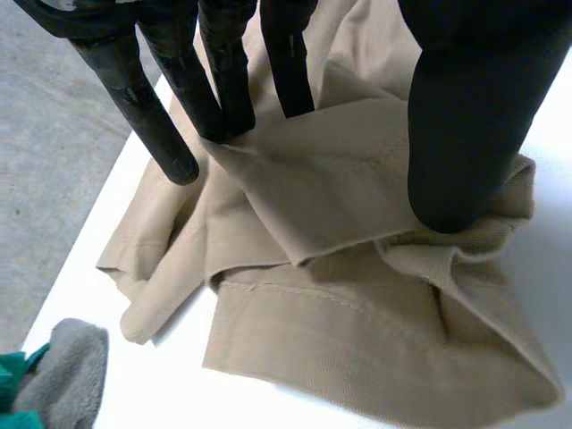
How far is the surface at [48, 190] from the surface at [214, 387]? (Unit: centimetres) -> 58.3
What's the as-the-crow-flies distance from the surface at [40, 214] to the surface at [79, 341]? (Unit: centimetres) -> 40.5
Which is the more faraway one, the surface at [79, 341] or the surface at [214, 387]? -> surface at [79, 341]
